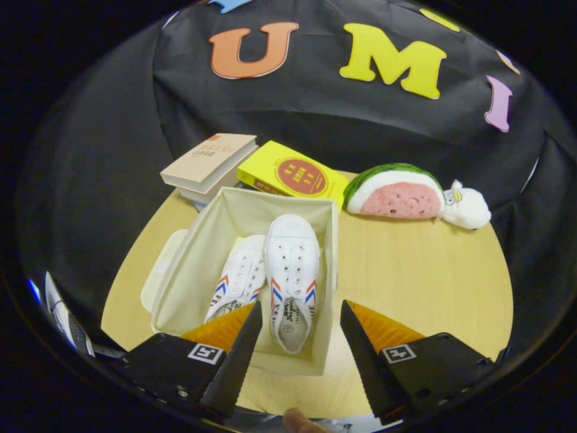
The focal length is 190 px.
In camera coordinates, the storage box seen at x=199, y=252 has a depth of twenty-four centimetres.
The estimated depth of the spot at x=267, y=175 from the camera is forty centimetres.
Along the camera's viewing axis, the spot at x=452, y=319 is twenty-three centimetres out.
